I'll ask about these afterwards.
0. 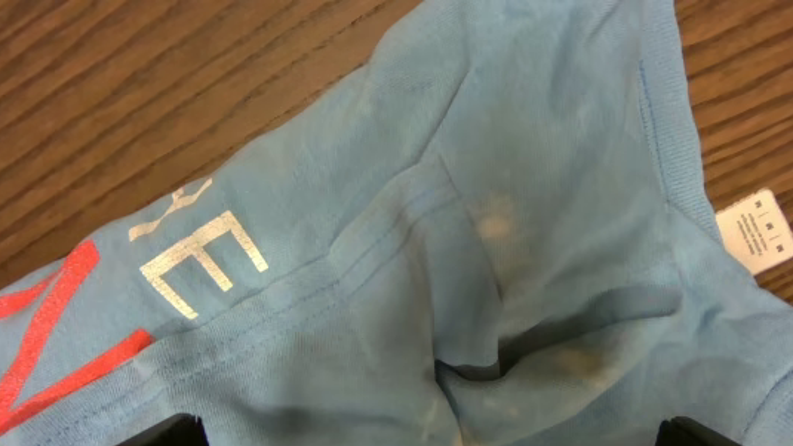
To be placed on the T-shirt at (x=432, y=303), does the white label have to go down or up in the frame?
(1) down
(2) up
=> 1
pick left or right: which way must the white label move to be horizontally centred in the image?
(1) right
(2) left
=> 2
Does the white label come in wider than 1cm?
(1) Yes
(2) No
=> 1
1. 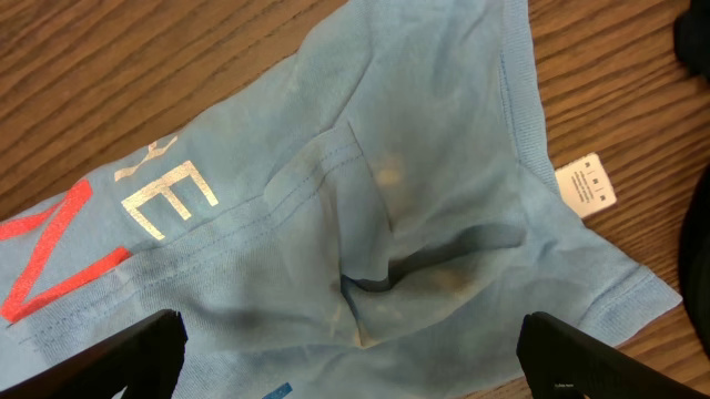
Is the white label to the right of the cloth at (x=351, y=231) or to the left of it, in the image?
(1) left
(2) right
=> 2
